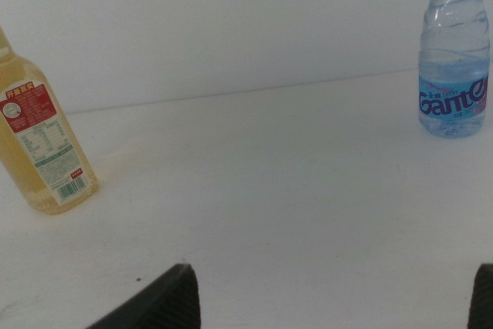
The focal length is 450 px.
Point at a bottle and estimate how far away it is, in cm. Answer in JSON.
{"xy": [454, 35], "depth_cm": 40.2}
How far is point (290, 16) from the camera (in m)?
0.574
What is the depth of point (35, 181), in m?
0.413
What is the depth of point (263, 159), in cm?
46.6
